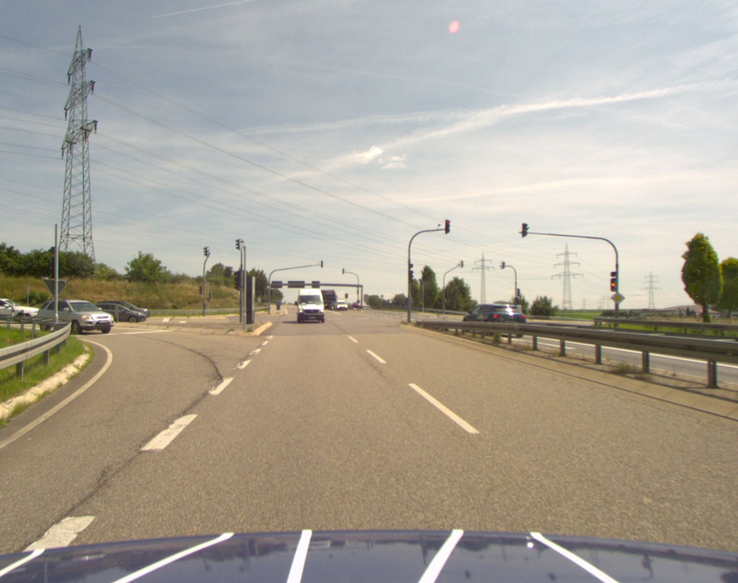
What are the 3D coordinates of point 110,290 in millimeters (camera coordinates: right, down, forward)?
(-34071, -213, 53851)

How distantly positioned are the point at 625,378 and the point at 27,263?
6436cm

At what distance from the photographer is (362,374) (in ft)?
33.4

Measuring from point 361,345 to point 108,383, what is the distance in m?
9.52

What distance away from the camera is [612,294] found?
31.1m

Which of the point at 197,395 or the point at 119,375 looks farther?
the point at 119,375

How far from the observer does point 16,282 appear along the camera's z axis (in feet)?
159

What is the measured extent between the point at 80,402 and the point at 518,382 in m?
8.14

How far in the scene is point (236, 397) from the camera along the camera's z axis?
769 centimetres

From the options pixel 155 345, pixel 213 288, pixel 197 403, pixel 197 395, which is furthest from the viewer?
pixel 213 288

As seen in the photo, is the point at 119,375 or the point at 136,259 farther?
the point at 136,259

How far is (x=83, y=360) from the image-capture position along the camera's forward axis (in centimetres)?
1109

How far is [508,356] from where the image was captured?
40.9 ft

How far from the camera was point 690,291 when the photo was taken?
29929 millimetres

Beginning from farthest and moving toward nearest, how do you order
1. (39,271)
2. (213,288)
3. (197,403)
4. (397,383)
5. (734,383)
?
(213,288) > (39,271) > (734,383) > (397,383) > (197,403)

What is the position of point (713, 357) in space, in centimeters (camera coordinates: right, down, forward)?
(486, 97, 721)

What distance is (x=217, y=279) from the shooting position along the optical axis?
72.8m

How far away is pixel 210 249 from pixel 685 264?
34577 mm

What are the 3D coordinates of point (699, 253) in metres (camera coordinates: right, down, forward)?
(19.06, -2.19, 29.61)

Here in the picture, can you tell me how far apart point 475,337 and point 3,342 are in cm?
1855

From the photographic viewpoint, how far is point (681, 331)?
1074 inches

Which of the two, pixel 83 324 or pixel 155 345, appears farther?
pixel 83 324

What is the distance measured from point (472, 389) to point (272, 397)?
367 centimetres
